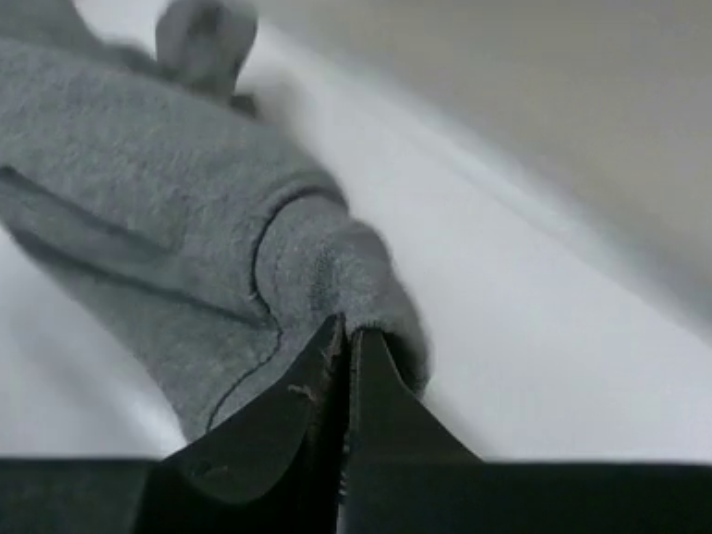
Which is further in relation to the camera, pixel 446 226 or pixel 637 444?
pixel 446 226

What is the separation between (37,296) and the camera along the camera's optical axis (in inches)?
24.72

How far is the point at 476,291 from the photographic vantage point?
1.958ft

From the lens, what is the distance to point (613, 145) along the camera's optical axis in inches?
19.50

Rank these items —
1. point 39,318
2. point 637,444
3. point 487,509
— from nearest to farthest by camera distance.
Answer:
1. point 487,509
2. point 637,444
3. point 39,318

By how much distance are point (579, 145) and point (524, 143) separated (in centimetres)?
6.3

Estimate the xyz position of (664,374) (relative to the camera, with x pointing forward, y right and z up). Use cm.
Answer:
(55.2, 23.7, -8.2)

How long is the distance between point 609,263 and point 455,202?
0.457 ft

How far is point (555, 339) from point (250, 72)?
15.48 inches

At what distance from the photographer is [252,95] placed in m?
0.703

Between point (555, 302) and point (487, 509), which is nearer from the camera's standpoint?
point (487, 509)

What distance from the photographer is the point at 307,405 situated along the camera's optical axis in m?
0.098

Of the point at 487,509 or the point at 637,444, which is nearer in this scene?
the point at 487,509

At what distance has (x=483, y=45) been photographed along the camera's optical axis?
20.17 inches

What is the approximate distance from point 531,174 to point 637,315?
143 millimetres

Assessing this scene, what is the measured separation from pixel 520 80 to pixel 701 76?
0.486ft

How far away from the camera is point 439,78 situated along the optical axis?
1.959 ft

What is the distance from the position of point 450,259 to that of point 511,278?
0.053 metres

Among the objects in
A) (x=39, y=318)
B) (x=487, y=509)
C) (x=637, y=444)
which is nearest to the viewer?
(x=487, y=509)

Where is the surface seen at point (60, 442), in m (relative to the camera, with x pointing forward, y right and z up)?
(0.569, -0.227, -0.135)

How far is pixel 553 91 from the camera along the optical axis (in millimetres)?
495

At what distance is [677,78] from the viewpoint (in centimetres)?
40.1

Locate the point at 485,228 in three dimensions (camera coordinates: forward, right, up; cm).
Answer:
(62.1, 11.1, 3.4)
